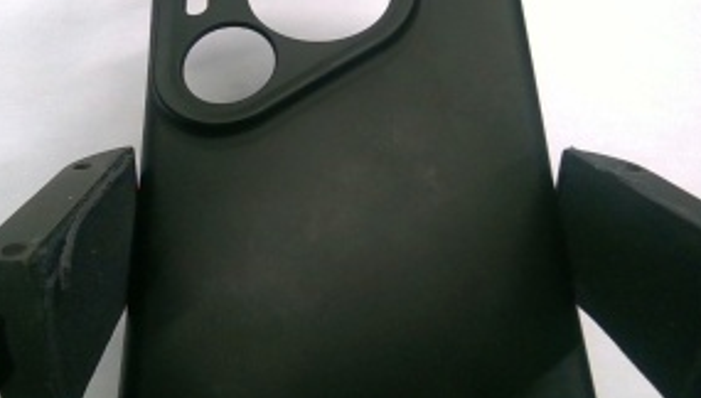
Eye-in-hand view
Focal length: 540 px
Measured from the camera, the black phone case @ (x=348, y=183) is 0.088 meters away.
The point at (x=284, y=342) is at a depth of 0.080 meters.
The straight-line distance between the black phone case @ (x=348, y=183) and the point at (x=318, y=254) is 0.013 meters.
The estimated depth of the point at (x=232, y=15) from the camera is 0.097 meters.
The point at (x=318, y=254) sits 0.084 meters from the camera.
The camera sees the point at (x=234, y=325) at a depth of 0.080 meters.
